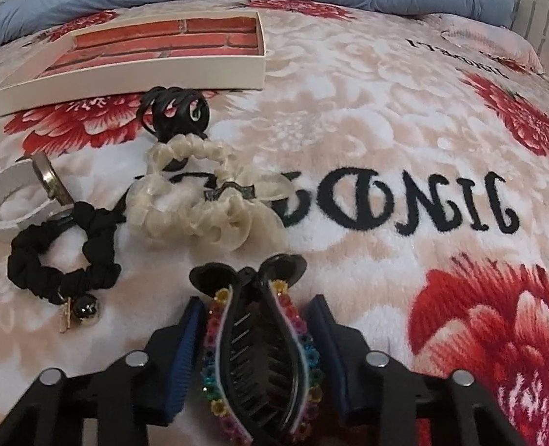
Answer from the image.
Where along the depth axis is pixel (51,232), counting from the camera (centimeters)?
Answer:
Estimated at 12.9cm.
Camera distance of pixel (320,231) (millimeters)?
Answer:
Roughly 155mm.
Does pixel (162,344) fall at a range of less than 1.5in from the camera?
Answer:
No.
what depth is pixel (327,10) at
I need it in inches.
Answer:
22.3in.
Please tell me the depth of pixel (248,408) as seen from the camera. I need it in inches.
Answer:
Around 3.2in.
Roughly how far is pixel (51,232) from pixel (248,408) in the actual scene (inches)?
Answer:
I'd say 5.3in.
